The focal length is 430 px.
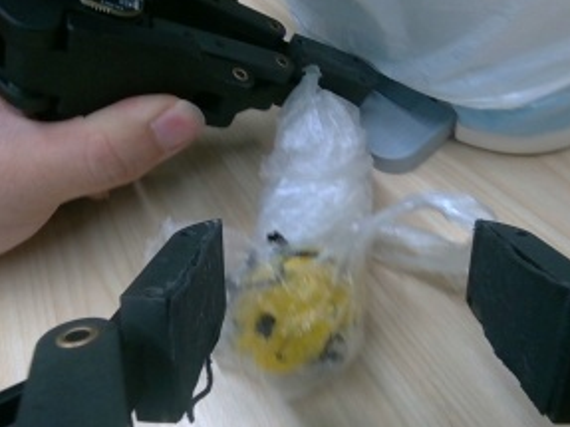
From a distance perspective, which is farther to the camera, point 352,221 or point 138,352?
point 352,221

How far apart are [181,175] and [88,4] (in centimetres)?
9.5

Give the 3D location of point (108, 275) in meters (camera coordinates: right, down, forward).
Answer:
(-0.069, 0.024, 0.172)

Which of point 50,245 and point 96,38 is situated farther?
point 50,245

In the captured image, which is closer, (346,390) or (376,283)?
(346,390)

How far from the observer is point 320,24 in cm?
20.2

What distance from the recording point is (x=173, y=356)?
0.07m

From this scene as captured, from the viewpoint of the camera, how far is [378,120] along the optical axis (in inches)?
7.44

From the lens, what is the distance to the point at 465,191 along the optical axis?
0.17 metres

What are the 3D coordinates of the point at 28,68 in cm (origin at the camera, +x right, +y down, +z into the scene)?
(-6.3, -3.6, 11.1)

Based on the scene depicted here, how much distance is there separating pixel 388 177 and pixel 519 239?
10.3 cm

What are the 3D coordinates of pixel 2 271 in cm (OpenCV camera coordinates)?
(-11.4, 2.3, 18.0)

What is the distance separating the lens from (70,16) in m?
0.11

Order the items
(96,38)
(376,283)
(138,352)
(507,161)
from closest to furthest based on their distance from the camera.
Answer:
(138,352), (96,38), (376,283), (507,161)

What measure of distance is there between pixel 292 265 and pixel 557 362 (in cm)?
7.1

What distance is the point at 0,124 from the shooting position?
0.13 m

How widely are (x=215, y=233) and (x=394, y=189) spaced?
10.6cm

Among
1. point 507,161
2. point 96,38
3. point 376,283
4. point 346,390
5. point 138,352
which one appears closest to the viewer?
point 138,352

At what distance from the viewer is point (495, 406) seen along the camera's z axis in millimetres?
124

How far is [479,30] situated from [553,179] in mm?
77

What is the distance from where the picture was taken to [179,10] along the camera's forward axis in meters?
0.15

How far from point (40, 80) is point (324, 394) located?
0.12m

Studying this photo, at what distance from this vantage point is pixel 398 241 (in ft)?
0.49
